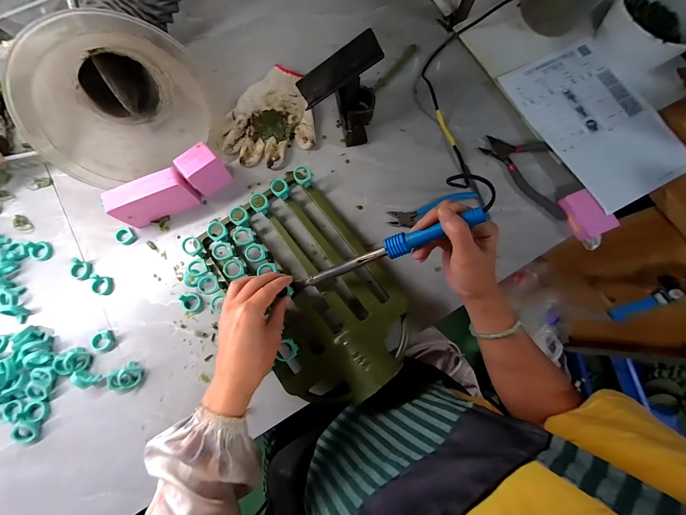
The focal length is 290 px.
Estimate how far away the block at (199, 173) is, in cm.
45.1
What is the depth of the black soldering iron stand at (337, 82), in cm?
46.0
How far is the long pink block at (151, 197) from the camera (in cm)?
44.0
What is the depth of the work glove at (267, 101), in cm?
49.7
